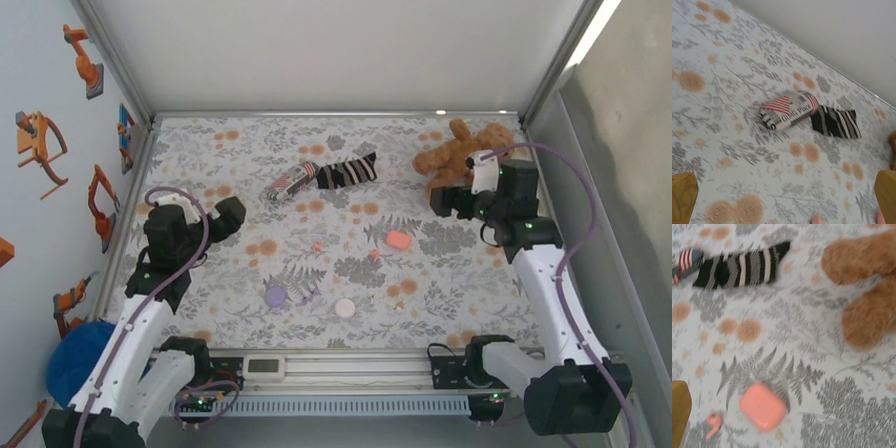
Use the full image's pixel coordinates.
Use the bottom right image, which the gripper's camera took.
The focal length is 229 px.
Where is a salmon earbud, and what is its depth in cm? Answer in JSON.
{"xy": [715, 423], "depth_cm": 30.2}
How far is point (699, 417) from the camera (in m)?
0.320
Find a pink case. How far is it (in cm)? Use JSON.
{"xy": [762, 405], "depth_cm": 29.2}
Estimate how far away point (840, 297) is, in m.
0.366
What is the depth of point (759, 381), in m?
0.328
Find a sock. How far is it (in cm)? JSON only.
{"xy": [741, 268], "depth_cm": 41.7}
